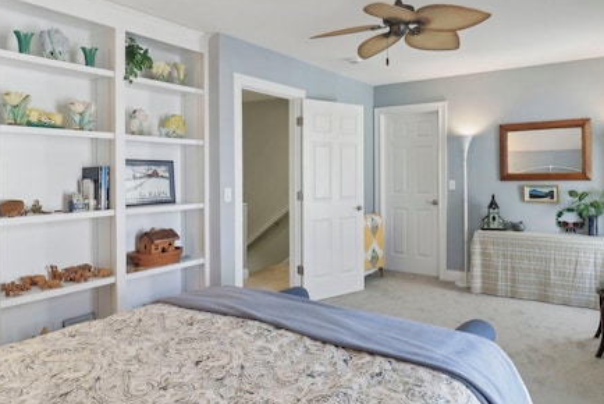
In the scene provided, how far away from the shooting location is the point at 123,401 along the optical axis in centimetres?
132

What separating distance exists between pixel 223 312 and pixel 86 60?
1.99 m

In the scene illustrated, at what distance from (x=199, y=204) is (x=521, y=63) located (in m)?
3.48

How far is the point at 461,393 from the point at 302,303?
0.94 metres

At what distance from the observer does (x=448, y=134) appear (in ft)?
16.8

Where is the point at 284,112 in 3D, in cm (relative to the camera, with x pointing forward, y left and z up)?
(615, 23, 125)

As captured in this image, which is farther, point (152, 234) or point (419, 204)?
point (419, 204)

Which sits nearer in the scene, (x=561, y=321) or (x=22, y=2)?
(x=22, y=2)

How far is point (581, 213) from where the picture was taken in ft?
13.9

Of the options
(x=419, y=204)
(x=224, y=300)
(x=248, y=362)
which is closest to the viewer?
(x=248, y=362)

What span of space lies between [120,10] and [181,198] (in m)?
1.47

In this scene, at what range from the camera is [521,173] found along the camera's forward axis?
465 cm

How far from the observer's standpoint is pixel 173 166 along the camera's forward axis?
3.66 metres

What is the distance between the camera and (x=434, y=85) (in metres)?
5.17

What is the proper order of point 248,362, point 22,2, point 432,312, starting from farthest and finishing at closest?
point 432,312 → point 22,2 → point 248,362

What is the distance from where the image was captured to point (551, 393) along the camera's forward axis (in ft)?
8.48

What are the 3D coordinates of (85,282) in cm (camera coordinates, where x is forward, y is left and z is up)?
(293, 137, -50)

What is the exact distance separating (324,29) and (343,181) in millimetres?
1753

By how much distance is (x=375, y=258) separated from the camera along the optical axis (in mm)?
5254

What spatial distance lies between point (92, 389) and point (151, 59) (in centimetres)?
248

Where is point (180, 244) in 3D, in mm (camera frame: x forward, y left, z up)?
(3698, 982, -338)

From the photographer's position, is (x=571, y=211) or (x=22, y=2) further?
(x=571, y=211)

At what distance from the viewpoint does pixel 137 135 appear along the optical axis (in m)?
3.18
